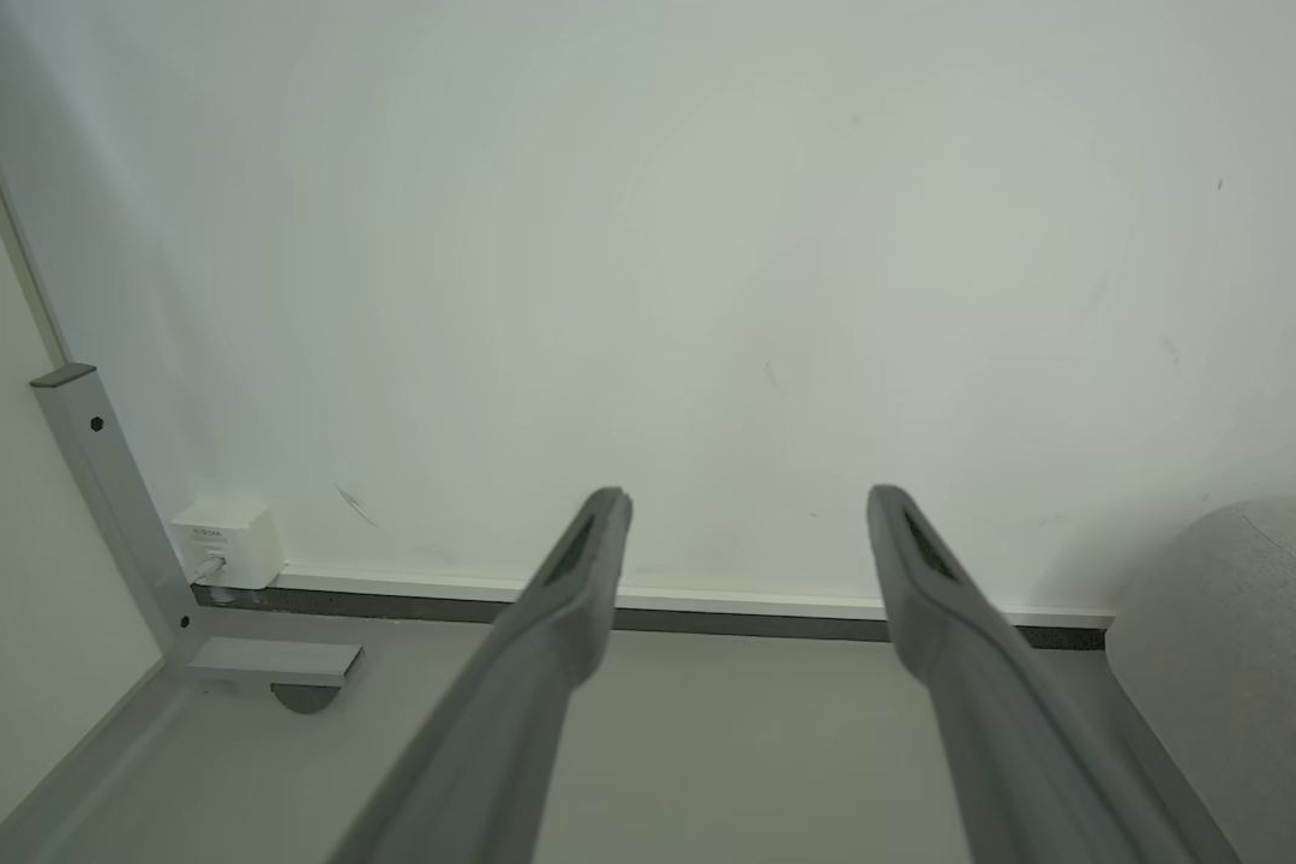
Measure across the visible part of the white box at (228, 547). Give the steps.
Physical span: about 10.3 cm
Edge pixels: (228, 499), (228, 586)
Span in the image = 586 - 499 = 87 px
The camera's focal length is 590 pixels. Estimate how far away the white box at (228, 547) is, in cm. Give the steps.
Distance from the camera = focal length * physical span / span in the image = 590 * 10.3 / 87 = 69.9 cm
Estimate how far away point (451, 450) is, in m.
0.649
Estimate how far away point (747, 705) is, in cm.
69.7
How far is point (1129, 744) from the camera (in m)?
0.633
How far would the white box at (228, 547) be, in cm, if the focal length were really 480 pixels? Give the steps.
Distance from the camera = focal length * physical span / span in the image = 480 * 10.3 / 87 = 56.8 cm
